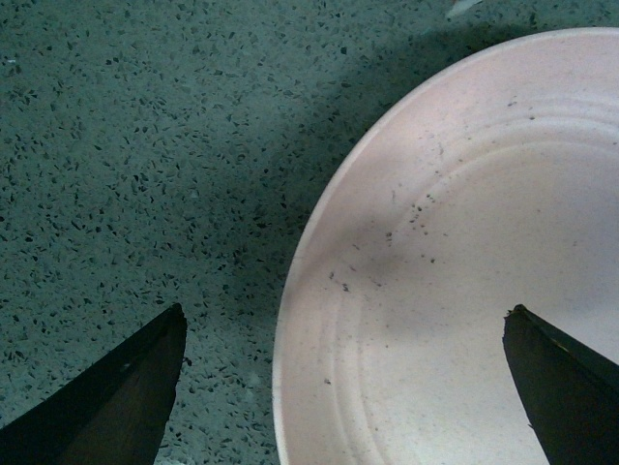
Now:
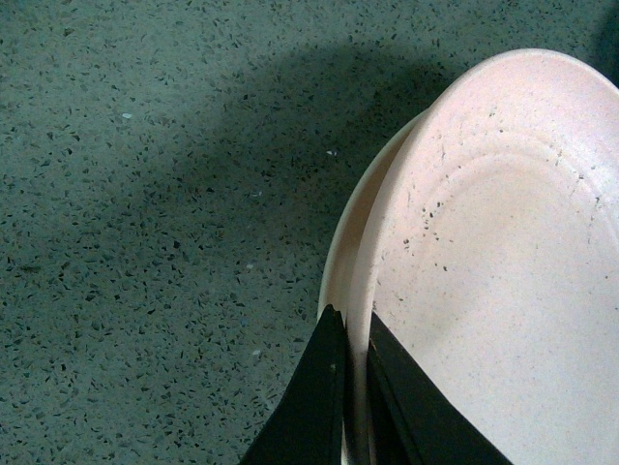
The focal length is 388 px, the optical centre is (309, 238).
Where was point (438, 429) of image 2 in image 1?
on the gripper
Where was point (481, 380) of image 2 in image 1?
out of view
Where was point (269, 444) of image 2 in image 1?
on the gripper
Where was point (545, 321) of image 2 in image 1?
out of view
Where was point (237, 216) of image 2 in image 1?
out of view
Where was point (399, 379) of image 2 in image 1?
on the gripper
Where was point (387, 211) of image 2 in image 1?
moved
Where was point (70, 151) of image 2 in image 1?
out of view
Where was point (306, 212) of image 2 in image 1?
out of view
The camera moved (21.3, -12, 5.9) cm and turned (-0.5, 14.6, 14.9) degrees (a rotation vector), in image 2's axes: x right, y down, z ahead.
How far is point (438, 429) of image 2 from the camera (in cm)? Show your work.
In image 1: it moves with the camera, so can't triangulate
Depth by eye ≈ 6.2 cm
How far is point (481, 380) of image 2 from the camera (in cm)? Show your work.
In image 1: out of view, so can't triangulate
Depth by eye ≈ 13.8 cm
